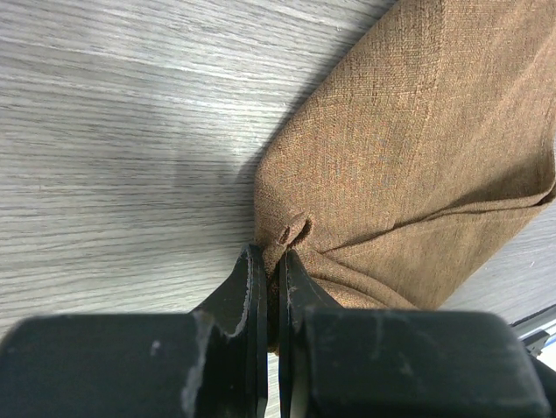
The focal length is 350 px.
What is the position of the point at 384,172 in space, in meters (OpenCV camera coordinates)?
(0.058, -0.020, 0.186)

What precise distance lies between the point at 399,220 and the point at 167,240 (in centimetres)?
14.0

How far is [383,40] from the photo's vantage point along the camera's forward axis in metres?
0.148

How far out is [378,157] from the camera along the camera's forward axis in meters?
0.179

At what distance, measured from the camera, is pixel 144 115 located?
0.386 ft

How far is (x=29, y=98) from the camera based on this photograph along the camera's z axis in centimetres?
10.0

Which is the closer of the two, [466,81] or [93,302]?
[93,302]

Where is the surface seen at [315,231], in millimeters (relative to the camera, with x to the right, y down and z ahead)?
(20, 12, 180)

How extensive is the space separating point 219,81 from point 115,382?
11.4cm

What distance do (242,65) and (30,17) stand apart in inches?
2.52

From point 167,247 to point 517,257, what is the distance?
1.191ft

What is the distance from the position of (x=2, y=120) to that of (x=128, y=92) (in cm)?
3.6

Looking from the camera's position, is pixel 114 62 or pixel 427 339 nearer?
pixel 427 339

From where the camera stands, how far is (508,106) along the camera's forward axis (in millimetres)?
218

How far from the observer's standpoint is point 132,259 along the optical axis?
0.137 metres

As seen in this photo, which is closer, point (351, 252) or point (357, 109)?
point (357, 109)

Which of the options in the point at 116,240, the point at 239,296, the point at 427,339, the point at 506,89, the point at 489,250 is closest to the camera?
the point at 427,339

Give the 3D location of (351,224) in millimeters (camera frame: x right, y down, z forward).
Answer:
(41, 9, 192)

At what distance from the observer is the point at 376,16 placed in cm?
14.8

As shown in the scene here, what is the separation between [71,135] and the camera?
0.358 ft

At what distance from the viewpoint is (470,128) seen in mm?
206

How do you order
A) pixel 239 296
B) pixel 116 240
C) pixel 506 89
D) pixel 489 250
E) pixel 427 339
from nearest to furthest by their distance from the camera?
pixel 427 339 < pixel 239 296 < pixel 116 240 < pixel 506 89 < pixel 489 250
